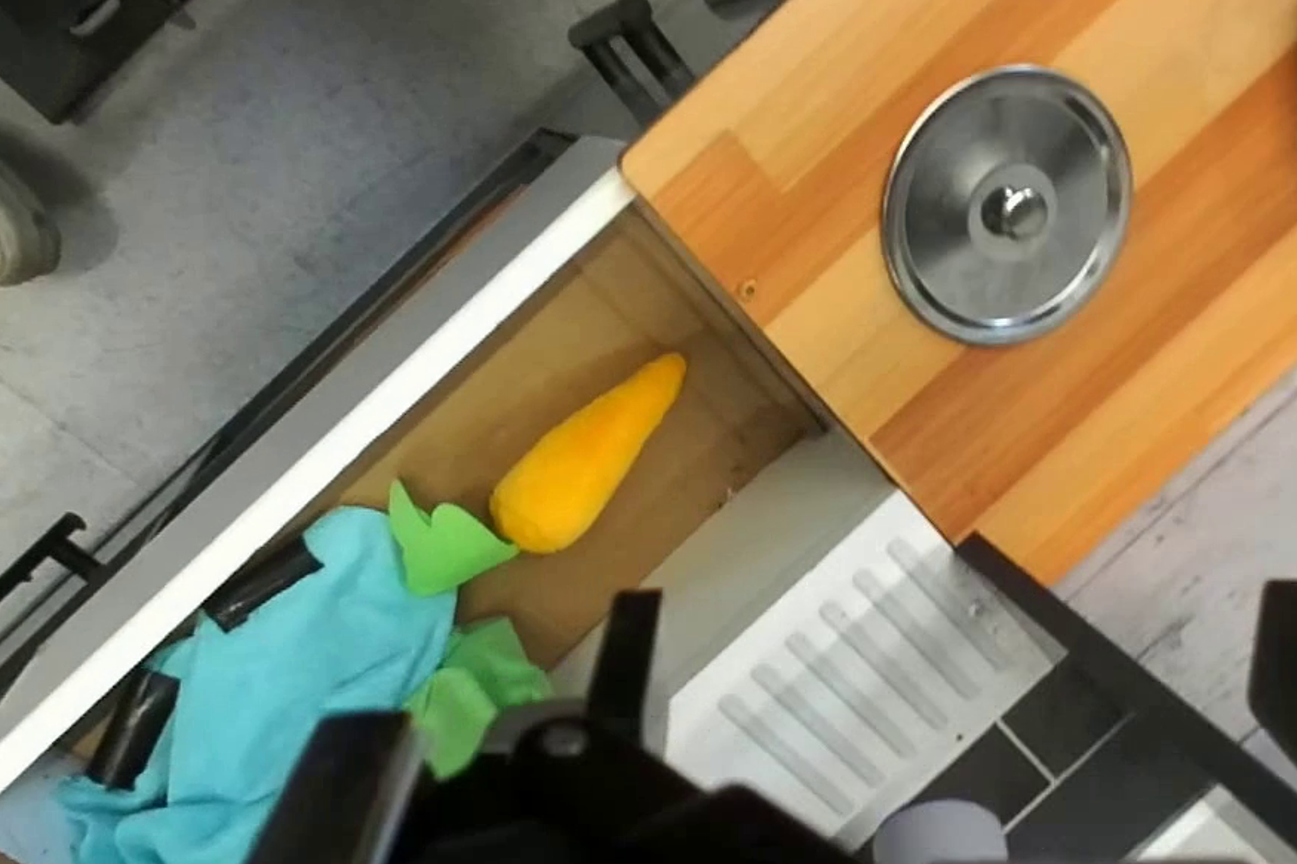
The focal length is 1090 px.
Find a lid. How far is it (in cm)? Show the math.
Location: (1008, 183)
Edges: (944, 330), (1070, 78)
Span in pixels = sqrt((1070 - 944)**2 + (330 - 78)**2) = 282 px
Real span ~ 9.9 cm
Distance from the camera = focal length * real span / span in pixels = 1090 * 9.9 / 282 = 38.3 cm
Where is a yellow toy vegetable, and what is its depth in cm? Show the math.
Location: (553, 491)
Edges: (508, 539), (685, 362)
Span in pixels = sqrt((685 - 508)**2 + (539 - 362)**2) = 250 px
Real span ~ 10.4 cm
Distance from the camera = focal length * real span / span in pixels = 1090 * 10.4 / 250 = 45.3 cm
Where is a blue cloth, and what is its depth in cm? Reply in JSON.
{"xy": [337, 646], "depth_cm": 43.8}
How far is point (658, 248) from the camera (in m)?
0.438
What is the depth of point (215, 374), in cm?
88.9
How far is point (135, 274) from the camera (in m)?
0.852
